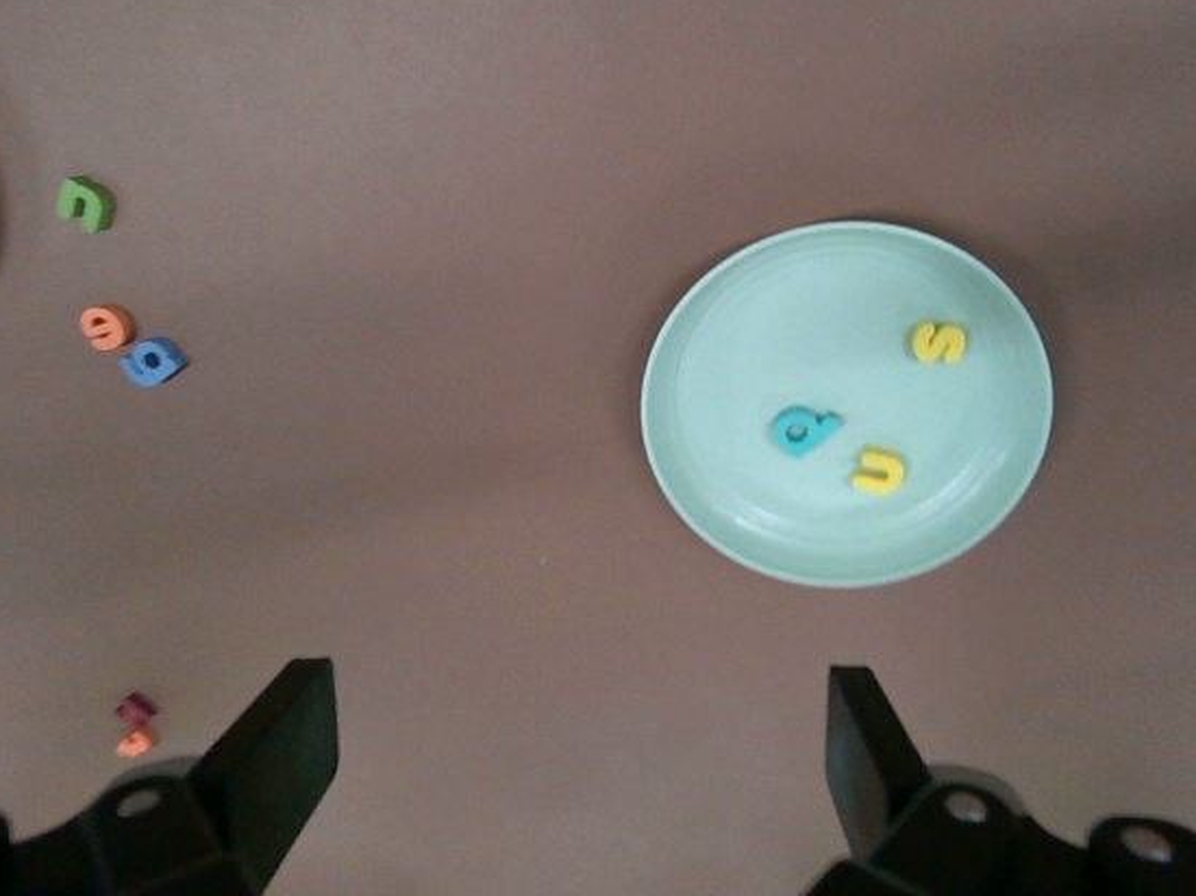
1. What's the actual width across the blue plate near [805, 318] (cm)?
19.6 centimetres.
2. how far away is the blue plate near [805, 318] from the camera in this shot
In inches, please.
16.5 inches.
